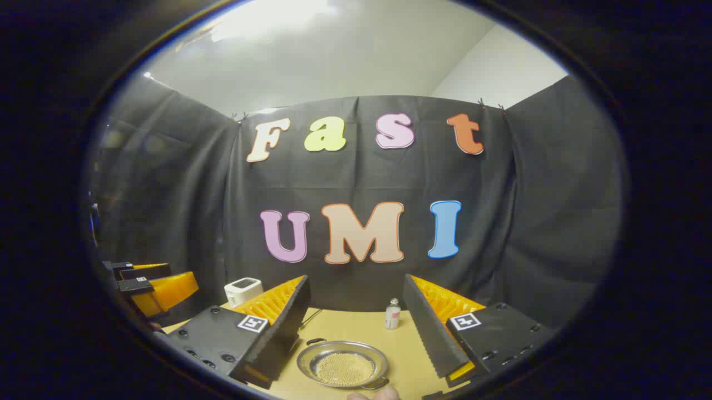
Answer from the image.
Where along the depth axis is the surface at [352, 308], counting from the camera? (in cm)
75.8 cm
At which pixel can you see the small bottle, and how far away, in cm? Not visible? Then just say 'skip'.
[392, 314], 59.0 cm
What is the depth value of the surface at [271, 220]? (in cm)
84.0 cm
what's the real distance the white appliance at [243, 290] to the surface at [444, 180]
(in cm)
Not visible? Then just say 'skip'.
110.9 cm
